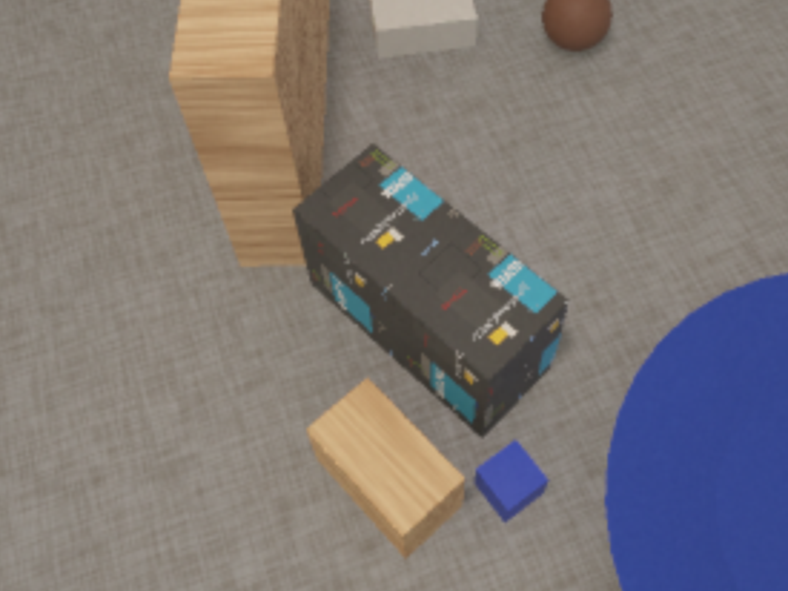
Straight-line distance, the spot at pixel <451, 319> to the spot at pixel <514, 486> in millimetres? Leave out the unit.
84

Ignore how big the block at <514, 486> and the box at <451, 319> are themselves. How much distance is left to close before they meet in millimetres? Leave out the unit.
15

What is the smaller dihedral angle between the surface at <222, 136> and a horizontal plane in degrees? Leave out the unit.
90

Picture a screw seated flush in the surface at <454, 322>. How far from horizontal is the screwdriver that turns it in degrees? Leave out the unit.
89

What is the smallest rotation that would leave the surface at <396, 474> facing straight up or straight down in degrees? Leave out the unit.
0

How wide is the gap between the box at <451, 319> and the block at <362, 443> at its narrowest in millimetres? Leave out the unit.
27

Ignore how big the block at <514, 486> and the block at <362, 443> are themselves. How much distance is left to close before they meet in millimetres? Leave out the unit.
11

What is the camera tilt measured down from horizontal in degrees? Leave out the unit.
63

